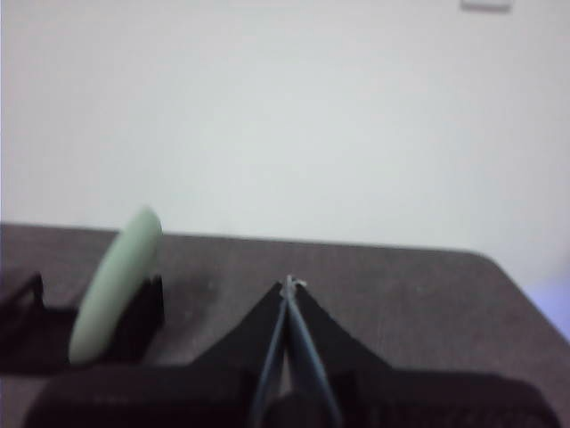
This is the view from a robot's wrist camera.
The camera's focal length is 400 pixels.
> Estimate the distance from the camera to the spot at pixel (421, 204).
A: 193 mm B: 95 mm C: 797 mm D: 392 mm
C
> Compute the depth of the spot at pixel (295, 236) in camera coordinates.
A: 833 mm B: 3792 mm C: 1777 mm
A
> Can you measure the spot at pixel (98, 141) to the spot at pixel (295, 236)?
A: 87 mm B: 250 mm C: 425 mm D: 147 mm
C
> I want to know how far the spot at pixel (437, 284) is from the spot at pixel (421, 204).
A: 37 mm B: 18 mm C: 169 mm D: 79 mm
C
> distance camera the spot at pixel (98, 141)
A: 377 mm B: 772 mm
B
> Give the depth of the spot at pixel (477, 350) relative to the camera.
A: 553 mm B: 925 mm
A
